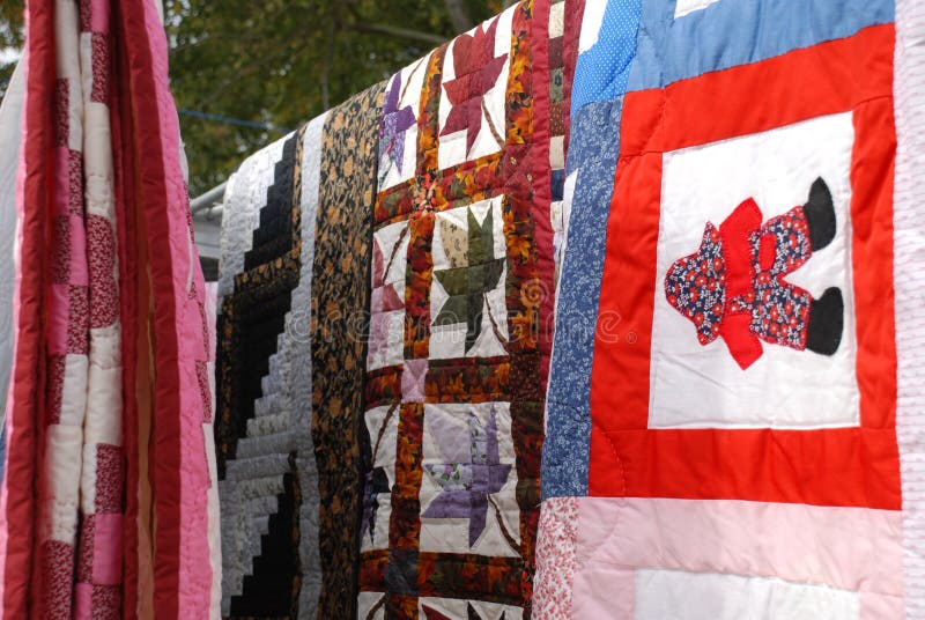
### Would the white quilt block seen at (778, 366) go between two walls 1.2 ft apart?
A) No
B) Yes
B

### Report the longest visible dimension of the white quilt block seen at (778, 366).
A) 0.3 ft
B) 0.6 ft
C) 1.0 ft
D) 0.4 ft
C

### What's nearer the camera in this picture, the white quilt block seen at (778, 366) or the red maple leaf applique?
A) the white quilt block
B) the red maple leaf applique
A

